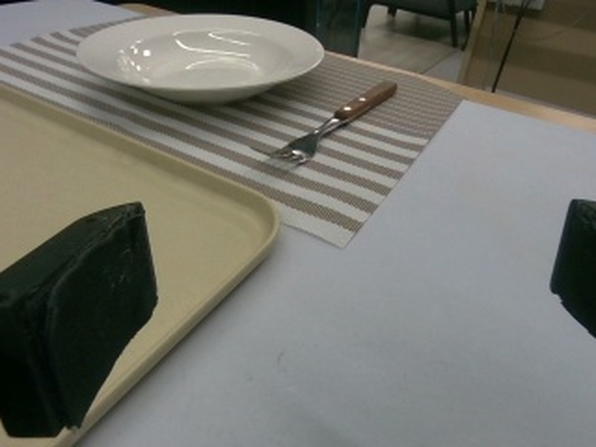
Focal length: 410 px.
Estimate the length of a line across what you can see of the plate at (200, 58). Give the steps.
Physical size: about 19.6 cm
Opposite edges: (81, 59), (321, 59)
Apparent size = 321 - 81 = 240 px
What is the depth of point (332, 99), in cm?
38.2
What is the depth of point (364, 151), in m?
0.309
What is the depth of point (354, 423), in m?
0.150
